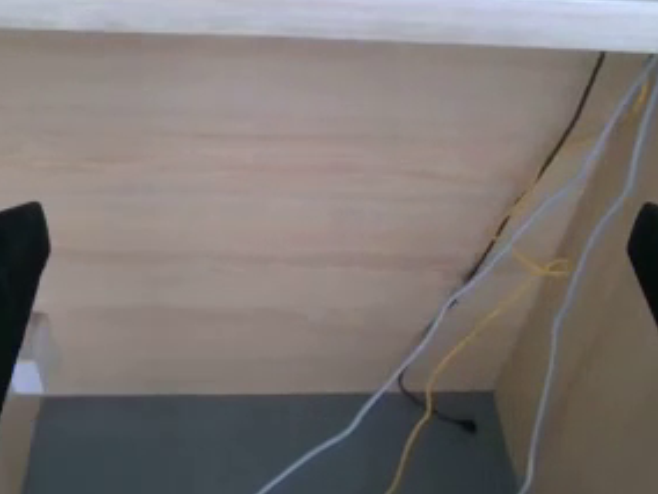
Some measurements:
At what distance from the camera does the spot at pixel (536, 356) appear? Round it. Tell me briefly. I'd say 1.10 m.
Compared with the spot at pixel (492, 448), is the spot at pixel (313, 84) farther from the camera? no
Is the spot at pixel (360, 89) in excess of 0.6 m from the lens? yes
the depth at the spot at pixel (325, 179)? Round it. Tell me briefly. The spot at pixel (325, 179) sits about 0.92 m away.
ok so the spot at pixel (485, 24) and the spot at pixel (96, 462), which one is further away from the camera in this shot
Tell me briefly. I'd go with the spot at pixel (96, 462).
